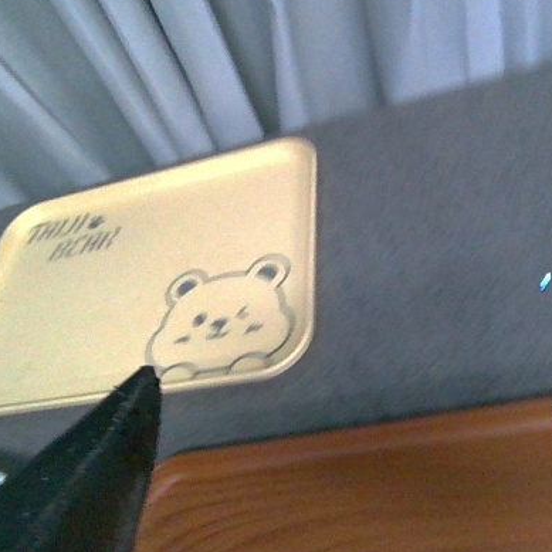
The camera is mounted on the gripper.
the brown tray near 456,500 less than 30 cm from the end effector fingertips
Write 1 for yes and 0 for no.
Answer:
1
